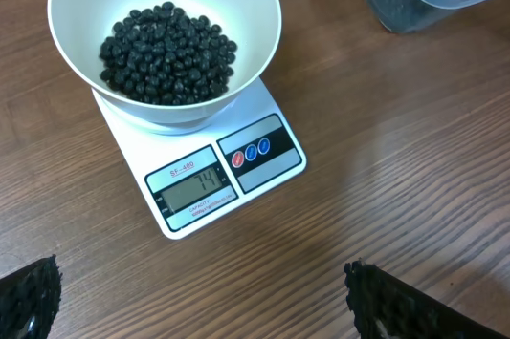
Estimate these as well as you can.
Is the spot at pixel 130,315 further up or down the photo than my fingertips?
In the photo, the spot at pixel 130,315 appears further down.
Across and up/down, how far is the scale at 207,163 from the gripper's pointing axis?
The alignment correction needed for the scale at 207,163 in the gripper's frame is 0.2 inches to the left and 1.9 inches down.
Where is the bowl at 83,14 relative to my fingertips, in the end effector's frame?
Using the gripper's own axes, the move from the fingertips to the bowl at 83,14 is 4.1 inches to the left, 2.9 inches up and 8.2 inches forward.
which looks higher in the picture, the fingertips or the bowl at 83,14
The bowl at 83,14 is higher in the picture.
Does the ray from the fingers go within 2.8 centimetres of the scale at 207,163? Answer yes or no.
no
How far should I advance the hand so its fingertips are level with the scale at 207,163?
7.2 inches ahead.
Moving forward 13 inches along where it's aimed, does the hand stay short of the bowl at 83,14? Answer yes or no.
no
